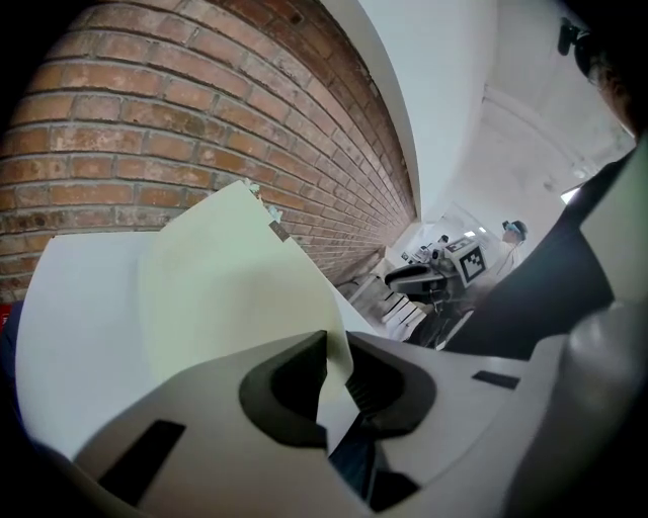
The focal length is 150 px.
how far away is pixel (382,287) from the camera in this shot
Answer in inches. 110.8 in
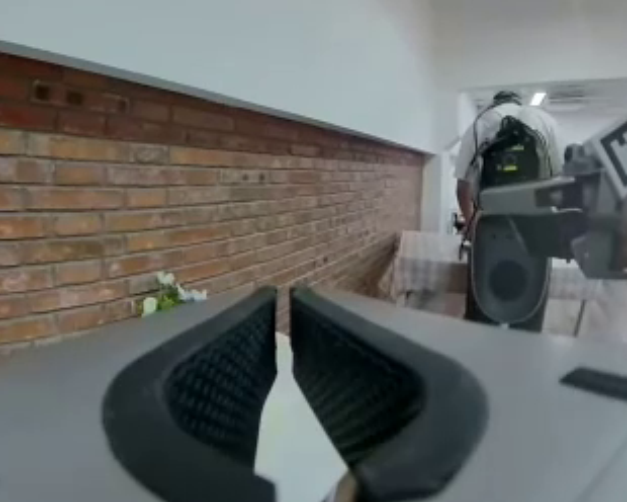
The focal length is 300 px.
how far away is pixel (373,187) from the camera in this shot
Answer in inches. 79.2 in
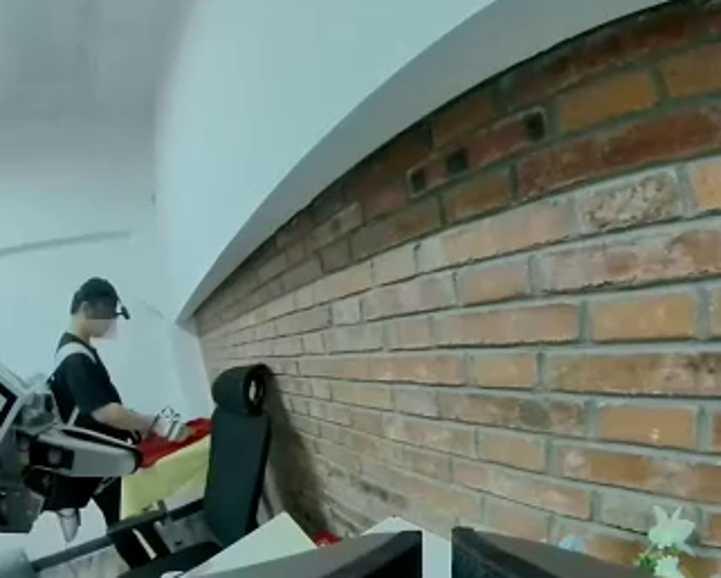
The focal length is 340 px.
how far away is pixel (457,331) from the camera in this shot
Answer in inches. 18.8 in
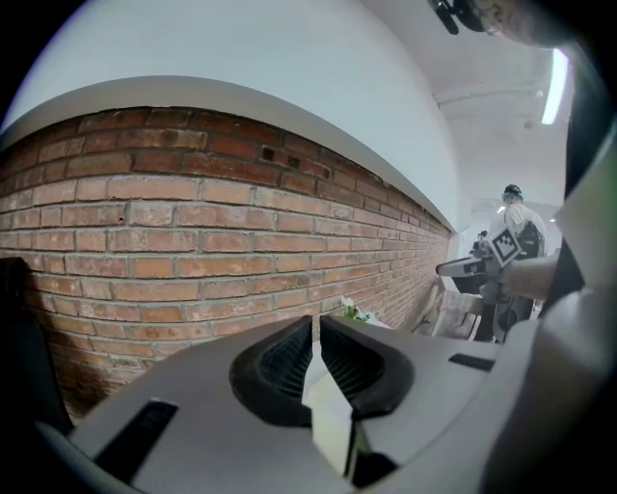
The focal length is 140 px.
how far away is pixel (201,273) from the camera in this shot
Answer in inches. 11.7 in
